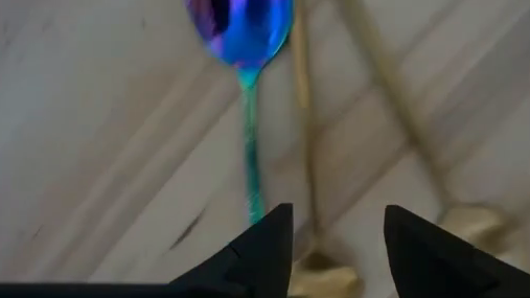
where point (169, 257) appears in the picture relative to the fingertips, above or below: below
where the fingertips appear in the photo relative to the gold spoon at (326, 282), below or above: above
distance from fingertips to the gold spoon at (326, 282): 5.2 centimetres
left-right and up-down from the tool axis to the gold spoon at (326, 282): left 0.5 centimetres and down 4.5 centimetres
